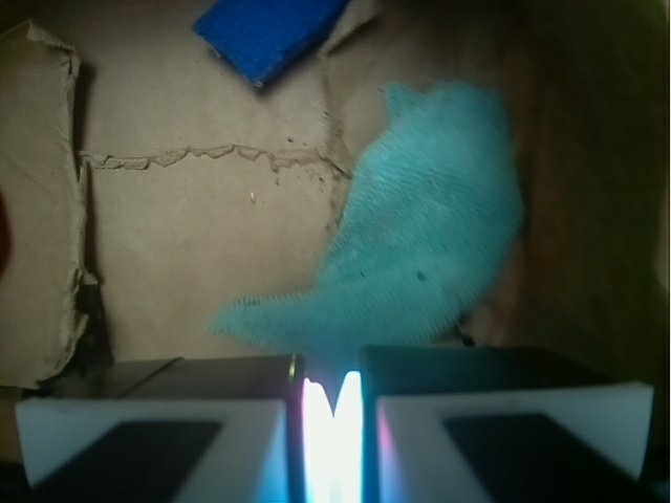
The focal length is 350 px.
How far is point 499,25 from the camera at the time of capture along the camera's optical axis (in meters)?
0.124

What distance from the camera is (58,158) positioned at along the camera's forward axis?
147mm

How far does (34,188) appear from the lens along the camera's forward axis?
14.9 centimetres

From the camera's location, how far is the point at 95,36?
0.143 meters

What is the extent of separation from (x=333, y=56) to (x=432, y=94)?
42 mm

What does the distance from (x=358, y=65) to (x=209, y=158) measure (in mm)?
73

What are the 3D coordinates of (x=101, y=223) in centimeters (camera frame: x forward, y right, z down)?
(15.1, -9.8, -1.4)

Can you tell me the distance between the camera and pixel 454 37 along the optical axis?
5.05 inches

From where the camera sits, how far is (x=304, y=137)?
14.4 centimetres

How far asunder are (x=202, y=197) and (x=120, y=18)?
88 mm

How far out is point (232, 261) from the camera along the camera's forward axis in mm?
153

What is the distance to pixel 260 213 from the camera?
151 millimetres

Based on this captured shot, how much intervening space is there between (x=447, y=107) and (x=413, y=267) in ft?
0.203

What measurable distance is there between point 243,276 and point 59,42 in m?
0.135

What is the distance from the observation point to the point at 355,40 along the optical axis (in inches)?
5.23

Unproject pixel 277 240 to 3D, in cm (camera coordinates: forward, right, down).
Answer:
(15.2, -1.8, -0.7)

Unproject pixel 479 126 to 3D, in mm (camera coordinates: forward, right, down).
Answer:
(127, 60, -49)

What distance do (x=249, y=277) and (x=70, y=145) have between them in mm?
99
